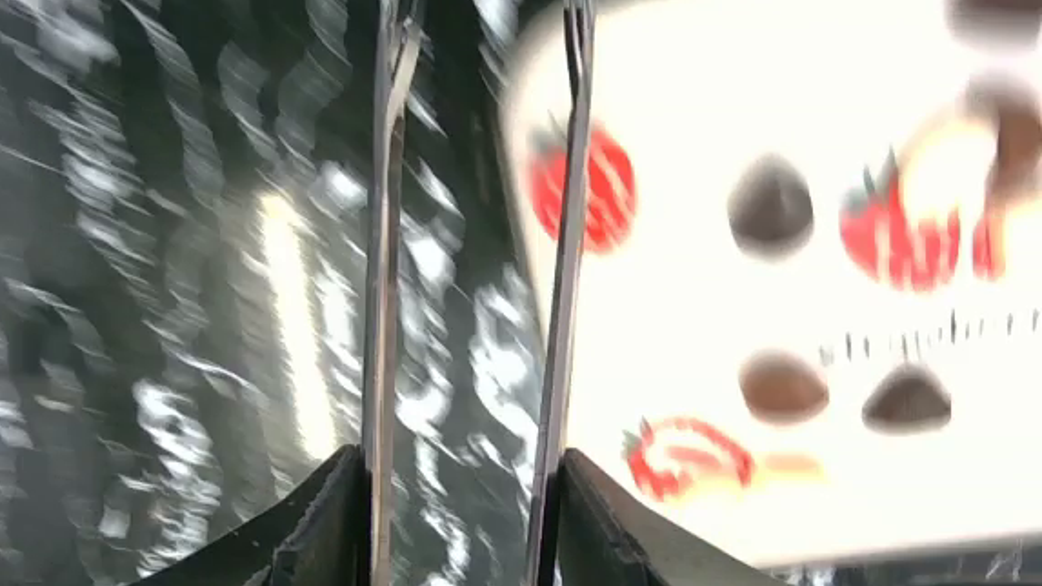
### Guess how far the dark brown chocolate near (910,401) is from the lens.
0.314 m

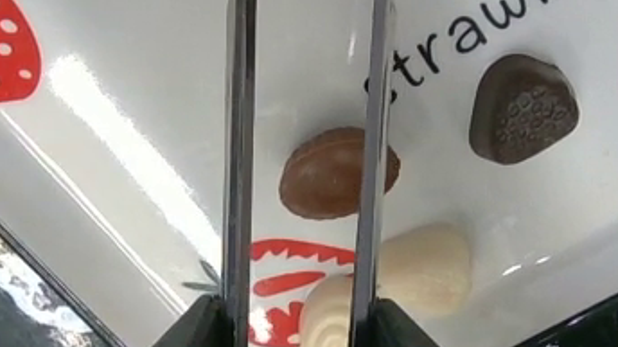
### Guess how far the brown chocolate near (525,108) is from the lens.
0.201 m

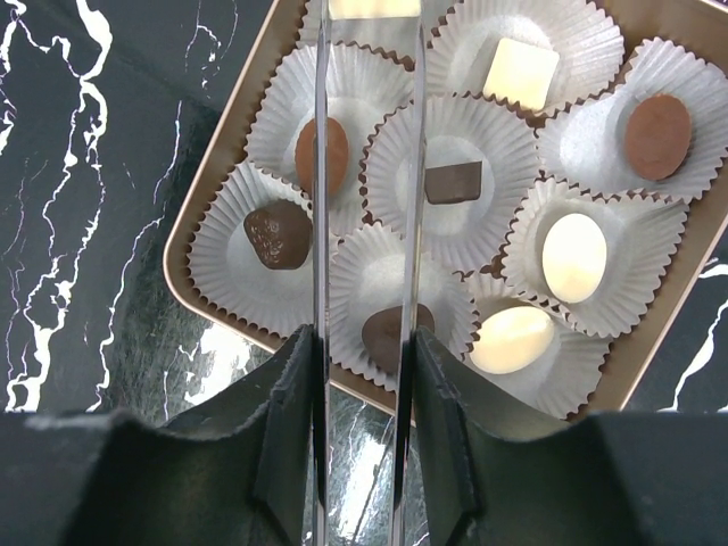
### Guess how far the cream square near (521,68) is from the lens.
0.189 m

